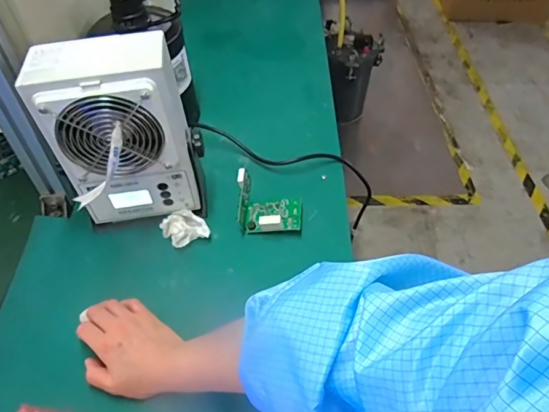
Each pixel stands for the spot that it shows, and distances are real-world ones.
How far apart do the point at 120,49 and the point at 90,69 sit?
4.2 centimetres

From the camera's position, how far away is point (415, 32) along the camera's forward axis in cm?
257.4

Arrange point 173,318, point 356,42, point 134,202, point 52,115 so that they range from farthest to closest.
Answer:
point 356,42
point 134,202
point 173,318
point 52,115

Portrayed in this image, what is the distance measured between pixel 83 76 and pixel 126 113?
2.16 inches

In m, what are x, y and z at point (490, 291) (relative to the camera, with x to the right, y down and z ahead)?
(0.102, 0.041, 0.208)

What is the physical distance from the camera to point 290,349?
284 millimetres

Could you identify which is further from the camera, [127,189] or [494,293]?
[127,189]

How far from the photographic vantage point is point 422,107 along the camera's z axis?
214.7cm

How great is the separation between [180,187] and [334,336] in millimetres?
364

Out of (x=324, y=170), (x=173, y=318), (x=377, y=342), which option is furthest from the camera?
(x=324, y=170)

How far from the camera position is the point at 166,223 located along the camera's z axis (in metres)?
0.59

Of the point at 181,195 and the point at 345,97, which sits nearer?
the point at 181,195

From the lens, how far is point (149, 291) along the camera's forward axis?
56.3 centimetres

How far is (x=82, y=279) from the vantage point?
577 mm

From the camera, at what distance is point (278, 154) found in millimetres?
739

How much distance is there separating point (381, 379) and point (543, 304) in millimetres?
97

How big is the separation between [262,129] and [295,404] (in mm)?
573

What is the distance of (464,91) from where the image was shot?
7.428 ft

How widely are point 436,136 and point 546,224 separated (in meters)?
0.57

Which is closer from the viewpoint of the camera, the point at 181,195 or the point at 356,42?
the point at 181,195

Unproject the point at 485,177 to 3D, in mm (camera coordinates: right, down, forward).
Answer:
(887, -120, 1845)

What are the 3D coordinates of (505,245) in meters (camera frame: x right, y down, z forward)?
(0.855, 0.145, 1.624)

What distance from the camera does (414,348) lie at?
0.22 m
